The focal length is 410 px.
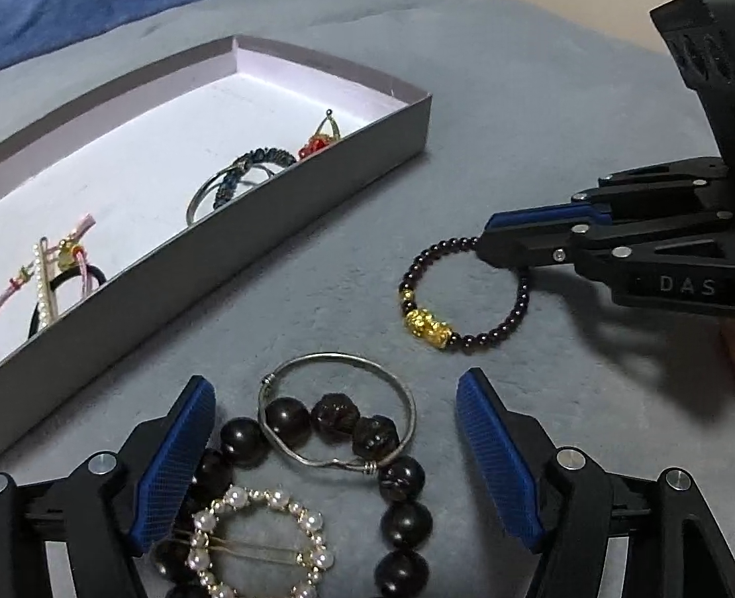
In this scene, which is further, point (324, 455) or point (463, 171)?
point (463, 171)

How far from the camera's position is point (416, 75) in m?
0.31

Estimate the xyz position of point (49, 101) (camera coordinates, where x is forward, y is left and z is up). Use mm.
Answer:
(291, 329, 203)

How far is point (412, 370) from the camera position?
139 millimetres

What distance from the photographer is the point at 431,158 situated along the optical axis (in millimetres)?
223

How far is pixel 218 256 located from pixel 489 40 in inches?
18.04

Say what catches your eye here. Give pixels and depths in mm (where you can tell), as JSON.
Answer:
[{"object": "black hair tie", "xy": [73, 289]}, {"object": "blue braided bracelet", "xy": [232, 178]}, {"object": "pearl hair clip", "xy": [42, 278], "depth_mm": 142}, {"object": "red charm", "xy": [316, 143]}]

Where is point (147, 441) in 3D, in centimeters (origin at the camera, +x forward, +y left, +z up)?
(7.8, 4.9, -3.3)

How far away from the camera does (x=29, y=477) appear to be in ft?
0.32

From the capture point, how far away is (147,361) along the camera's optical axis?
0.13 meters

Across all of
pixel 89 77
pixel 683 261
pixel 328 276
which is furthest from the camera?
pixel 89 77

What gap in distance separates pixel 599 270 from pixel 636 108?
349mm

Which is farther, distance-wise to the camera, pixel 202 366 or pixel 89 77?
pixel 89 77

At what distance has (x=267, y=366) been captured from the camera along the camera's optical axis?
136mm

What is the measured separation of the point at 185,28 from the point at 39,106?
0.803ft

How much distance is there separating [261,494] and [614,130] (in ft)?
1.18

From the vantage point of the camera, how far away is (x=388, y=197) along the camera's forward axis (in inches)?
7.76

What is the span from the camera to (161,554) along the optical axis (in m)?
0.09
